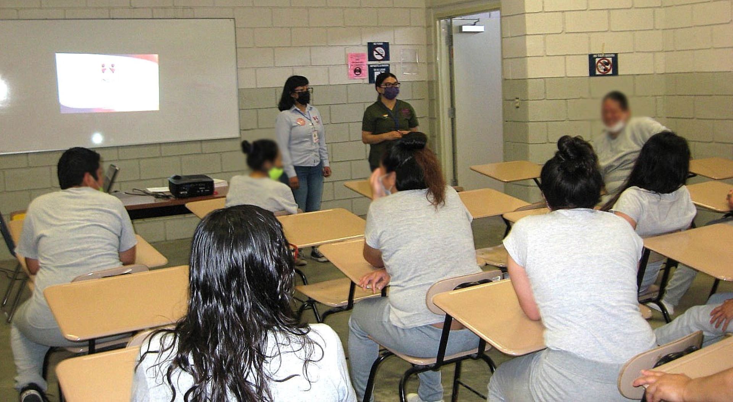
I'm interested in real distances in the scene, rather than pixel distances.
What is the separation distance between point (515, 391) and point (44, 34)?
5.09 meters

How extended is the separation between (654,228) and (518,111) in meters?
3.27

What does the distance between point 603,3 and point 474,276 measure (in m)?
4.41

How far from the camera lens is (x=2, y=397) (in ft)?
10.6

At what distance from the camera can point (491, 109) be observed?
291 inches

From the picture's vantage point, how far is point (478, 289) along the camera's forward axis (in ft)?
7.74

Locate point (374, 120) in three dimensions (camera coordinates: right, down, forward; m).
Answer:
(0.06, -0.62, 5.42)

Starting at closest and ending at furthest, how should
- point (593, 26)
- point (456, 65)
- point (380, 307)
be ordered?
point (380, 307), point (593, 26), point (456, 65)

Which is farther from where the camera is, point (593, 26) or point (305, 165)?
point (593, 26)

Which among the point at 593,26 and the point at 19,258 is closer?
the point at 19,258

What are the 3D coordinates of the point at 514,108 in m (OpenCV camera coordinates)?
(1.33, -0.83, 6.27)

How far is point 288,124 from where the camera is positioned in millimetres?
1305

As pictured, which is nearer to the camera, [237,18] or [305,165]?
[305,165]

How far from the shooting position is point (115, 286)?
2.60 m

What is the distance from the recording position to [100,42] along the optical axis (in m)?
5.86

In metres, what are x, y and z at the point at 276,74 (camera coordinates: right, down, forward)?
(-0.85, -1.19, 6.58)

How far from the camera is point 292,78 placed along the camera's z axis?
16.3 feet

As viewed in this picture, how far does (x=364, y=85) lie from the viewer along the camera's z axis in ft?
23.0

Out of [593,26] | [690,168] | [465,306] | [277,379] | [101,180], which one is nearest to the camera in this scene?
[277,379]

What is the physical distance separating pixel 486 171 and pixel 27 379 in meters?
3.31

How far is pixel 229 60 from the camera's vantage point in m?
6.37

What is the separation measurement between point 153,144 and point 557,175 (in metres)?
4.85

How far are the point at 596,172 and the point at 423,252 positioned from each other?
0.70 meters
